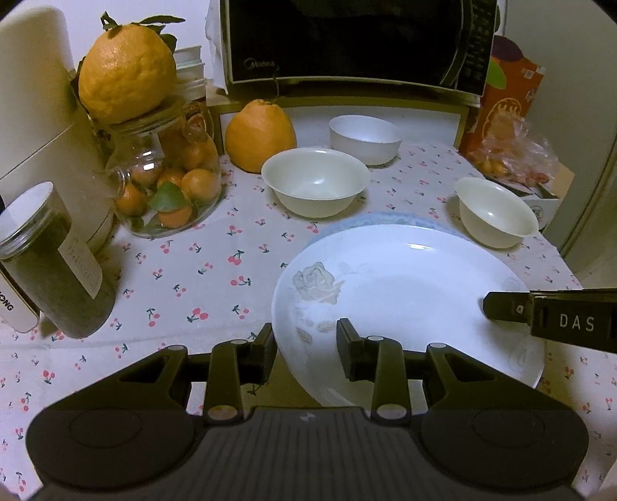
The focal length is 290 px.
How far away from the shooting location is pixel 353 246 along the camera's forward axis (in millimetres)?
212

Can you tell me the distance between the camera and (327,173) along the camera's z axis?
0.329 meters

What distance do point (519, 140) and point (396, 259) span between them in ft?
2.059

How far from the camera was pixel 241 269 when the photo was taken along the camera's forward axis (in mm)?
245

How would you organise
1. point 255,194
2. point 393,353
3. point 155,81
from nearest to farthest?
point 393,353
point 155,81
point 255,194

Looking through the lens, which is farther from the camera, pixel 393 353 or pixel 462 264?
pixel 462 264

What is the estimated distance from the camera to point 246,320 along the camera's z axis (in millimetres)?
211

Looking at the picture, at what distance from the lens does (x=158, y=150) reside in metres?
0.242

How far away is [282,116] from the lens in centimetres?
32.7

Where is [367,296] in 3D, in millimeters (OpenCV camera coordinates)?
(42, 24, 194)

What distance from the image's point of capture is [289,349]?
0.143m

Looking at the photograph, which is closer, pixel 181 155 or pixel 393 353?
pixel 393 353

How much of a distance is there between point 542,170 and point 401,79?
486mm

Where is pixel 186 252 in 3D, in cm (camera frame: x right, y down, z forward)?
(-11.3, -0.9, 25.6)

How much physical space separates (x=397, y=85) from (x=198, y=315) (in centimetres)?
49.7

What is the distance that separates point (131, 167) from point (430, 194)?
355 millimetres

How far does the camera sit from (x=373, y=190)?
34.5cm

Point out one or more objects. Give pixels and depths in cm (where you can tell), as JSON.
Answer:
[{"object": "microwave", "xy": [347, 42], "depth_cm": 29.8}, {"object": "white bowl", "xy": [364, 139]}, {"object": "white rose-print plate", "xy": [405, 293], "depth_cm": 19.6}, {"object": "cream bowl", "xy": [315, 187], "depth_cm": 33.6}]
